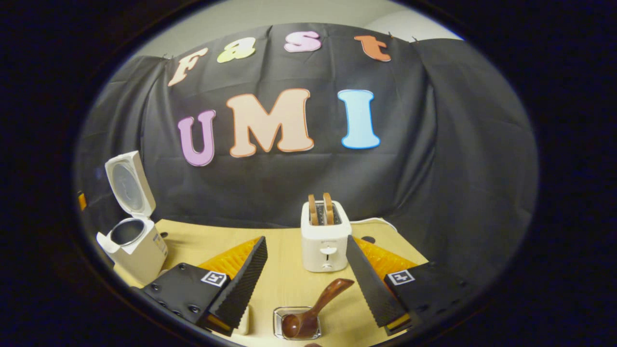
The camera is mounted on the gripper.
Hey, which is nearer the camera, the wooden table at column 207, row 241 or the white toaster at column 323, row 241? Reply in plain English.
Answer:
Closer: the white toaster
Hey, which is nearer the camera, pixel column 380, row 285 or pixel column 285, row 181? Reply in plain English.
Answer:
Closer: pixel column 380, row 285
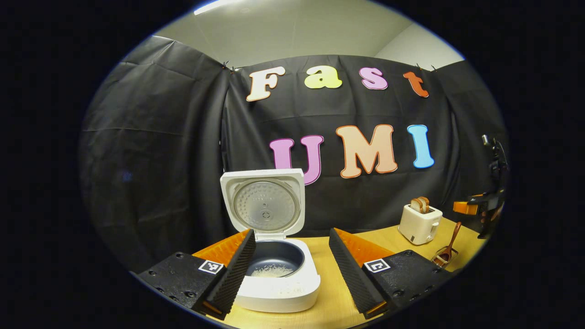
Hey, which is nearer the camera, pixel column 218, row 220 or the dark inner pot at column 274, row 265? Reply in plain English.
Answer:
Closer: the dark inner pot at column 274, row 265
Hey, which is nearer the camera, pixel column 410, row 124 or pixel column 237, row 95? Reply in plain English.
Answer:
Closer: pixel column 410, row 124
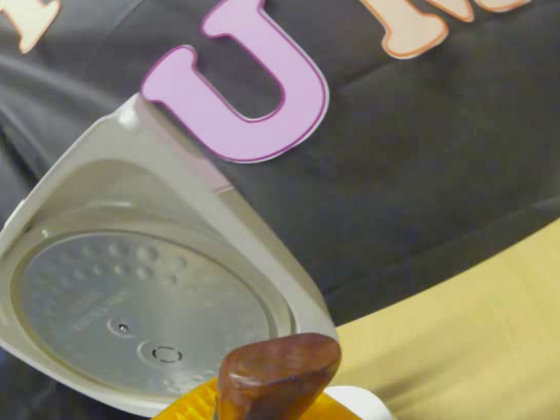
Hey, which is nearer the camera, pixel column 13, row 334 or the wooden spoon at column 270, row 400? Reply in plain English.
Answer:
Closer: the wooden spoon at column 270, row 400
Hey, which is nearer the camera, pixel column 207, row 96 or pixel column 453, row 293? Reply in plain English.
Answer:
Closer: pixel column 453, row 293
